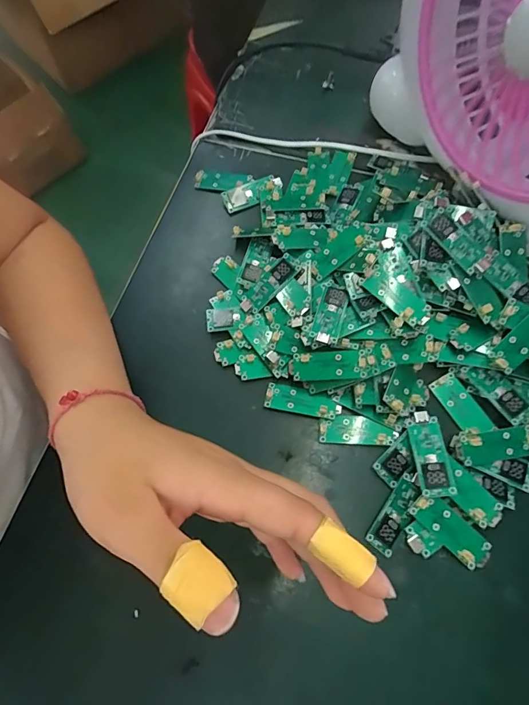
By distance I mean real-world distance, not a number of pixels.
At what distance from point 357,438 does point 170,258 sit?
0.653ft

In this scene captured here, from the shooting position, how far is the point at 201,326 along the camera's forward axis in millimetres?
304

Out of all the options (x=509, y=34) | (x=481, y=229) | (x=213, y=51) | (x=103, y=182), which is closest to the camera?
(x=509, y=34)

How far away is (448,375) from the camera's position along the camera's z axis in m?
0.279

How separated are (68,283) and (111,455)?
0.534 ft

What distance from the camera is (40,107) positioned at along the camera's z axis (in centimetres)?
113.5

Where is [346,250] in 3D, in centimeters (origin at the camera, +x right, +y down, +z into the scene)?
(5.8, -7.2, 28.9)

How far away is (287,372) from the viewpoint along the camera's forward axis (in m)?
0.283

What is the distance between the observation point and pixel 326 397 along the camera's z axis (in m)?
0.277

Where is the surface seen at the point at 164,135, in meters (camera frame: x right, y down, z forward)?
(-0.340, -0.739, 1.394)

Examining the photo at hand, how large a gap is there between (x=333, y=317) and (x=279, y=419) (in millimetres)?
78

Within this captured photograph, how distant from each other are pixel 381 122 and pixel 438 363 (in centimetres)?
21.9

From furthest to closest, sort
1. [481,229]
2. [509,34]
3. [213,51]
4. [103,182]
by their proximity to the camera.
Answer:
[103,182]
[213,51]
[481,229]
[509,34]

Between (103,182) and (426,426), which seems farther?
(103,182)

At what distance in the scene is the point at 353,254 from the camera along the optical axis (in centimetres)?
28.7

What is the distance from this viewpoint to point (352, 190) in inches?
13.15

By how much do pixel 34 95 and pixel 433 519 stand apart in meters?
1.392

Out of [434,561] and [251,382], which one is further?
[251,382]

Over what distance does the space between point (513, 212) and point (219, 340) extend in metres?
0.223

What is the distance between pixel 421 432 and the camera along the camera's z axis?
257 mm

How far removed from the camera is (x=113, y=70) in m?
1.324

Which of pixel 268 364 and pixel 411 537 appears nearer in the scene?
pixel 411 537

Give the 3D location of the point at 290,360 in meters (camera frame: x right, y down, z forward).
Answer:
(0.018, 0.005, 0.280)
